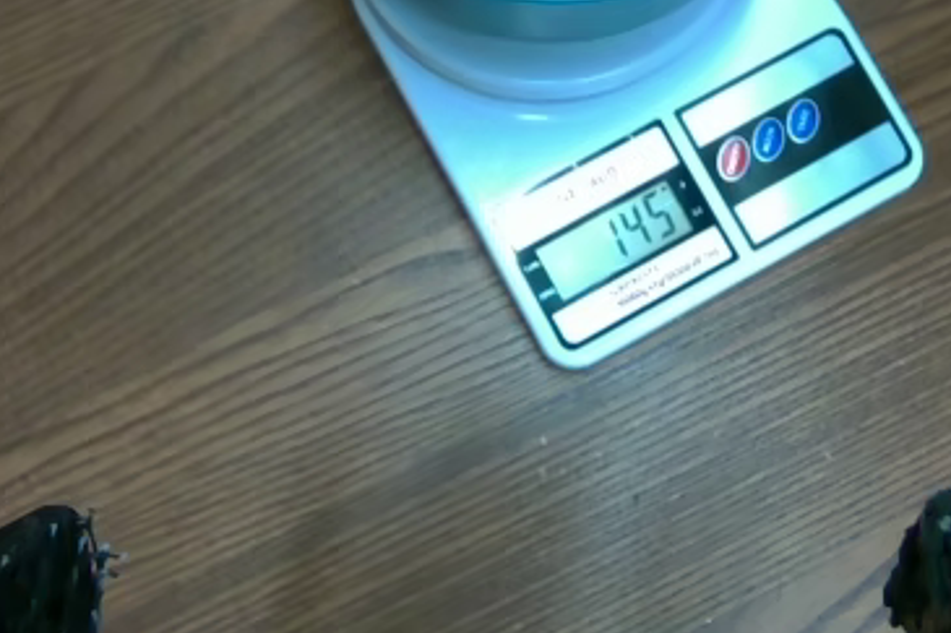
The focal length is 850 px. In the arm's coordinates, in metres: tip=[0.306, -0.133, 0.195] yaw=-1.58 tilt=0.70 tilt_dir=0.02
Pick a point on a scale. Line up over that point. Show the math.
Scale: at (467, 178)
Going straight down, the gripper lands at: (519, 495)
Gap right in the image ~ -0.019 m
Gap up in the image ~ 0.107 m
Image right, in the arm's axes = (cos(yaw), sin(yaw)) = (cos(-1.58), sin(-1.58)) = (-0.009, -1.000)
Image up, in the arm's axes = (-sin(yaw), cos(yaw)) = (1.000, -0.009)
Move = gap right * image right + gap up * image up = -0.019 * (-0.009, -1.000) + 0.107 * (1.000, -0.009) = (0.107, 0.018) m
Goal = tip + move = (0.306, -0.133) + (0.107, 0.018) = (0.413, -0.115) m
Length of the move = sqrt(0.107**2 + 0.018**2) = 0.109 m
Already lined up (within 0.02 m)? 0.109 >= 0.02, so no
